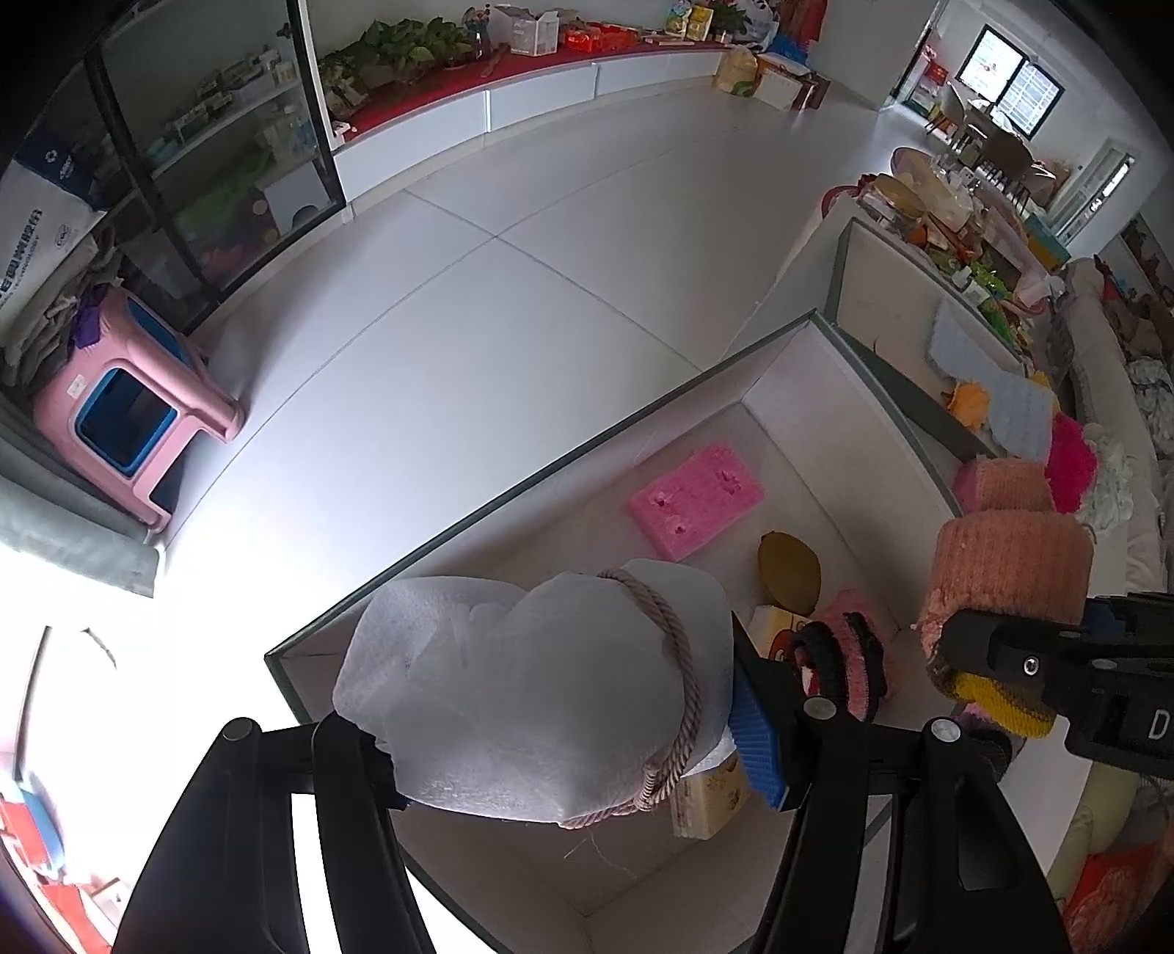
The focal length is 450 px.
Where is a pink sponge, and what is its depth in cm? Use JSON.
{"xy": [694, 500], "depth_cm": 23.0}
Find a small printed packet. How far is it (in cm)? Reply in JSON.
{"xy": [709, 804], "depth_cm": 16.5}
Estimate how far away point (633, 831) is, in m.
0.192
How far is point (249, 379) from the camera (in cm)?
78.8
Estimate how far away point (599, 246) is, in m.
1.000
